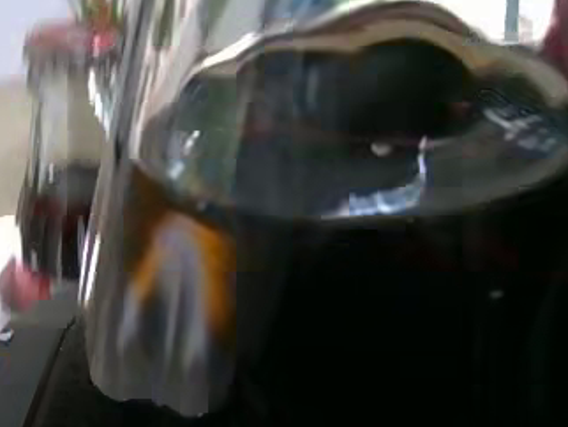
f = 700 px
Say the depth of the point at (x=20, y=362).
A) 5 centimeters B) 7 centimeters C) 4 centimeters D) 3 centimeters
B

Depth estimate for the point at (x=60, y=184), please.
A) 22 centimeters B) 12 centimeters
A

Find how much deeper the point at (x=62, y=94) is than the point at (x=73, y=401) in this image.
A) 14 centimeters B) 7 centimeters C) 27 centimeters D) 53 centimeters
A

How far away from the viewer does the point at (x=106, y=2) sit?
A) 53 centimeters B) 126 centimeters C) 81 centimeters
A

depth of the point at (x=115, y=390)
A) 6 centimeters B) 13 centimeters
A

Tell me how far it is between the point at (x=60, y=184) and the point at (x=115, y=390).
A) 2 centimeters B) 4 centimeters C) 8 centimeters D) 17 centimeters
D

How far is the point at (x=62, y=94) away from the point at (x=106, y=2)?
A) 7 centimeters B) 35 centimeters C) 20 centimeters D) 12 centimeters
B

